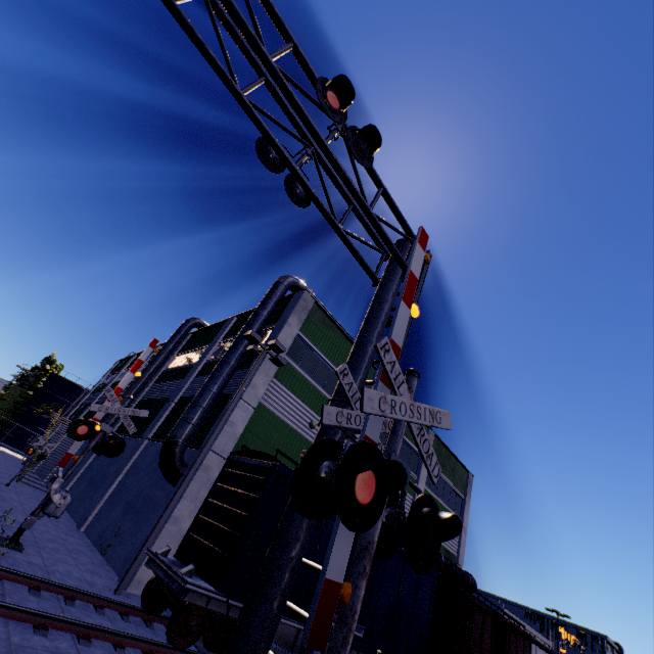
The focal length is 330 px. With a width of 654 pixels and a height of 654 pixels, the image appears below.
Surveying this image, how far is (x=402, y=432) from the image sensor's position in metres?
3.84

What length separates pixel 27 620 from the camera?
20.5ft

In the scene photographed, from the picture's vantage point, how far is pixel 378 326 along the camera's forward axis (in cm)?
600

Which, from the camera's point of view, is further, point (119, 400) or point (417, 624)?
point (417, 624)

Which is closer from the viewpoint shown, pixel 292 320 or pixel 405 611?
pixel 405 611

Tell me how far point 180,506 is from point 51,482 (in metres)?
4.24

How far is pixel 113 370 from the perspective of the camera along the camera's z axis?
146 ft

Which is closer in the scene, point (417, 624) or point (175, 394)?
point (417, 624)

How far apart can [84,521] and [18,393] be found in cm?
5308

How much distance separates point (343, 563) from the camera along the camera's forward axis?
2941 millimetres

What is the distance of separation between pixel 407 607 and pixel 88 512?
16298 mm

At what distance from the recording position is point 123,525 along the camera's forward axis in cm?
1434

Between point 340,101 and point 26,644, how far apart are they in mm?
10622

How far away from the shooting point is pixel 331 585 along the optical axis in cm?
280

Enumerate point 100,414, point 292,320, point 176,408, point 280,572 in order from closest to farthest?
point 280,572
point 100,414
point 292,320
point 176,408

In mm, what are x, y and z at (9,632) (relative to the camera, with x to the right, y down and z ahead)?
(-5598, 5382, 5770)

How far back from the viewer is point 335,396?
203 inches

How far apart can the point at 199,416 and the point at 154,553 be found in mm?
5758

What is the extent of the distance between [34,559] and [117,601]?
3161 mm

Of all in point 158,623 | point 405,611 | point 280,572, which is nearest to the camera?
point 280,572

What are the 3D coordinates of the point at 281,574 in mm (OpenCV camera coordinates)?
(-525, 2860, 3773)

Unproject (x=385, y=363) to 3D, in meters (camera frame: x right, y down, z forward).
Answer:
(0.68, 0.42, 3.77)

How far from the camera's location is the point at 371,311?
20.4 feet
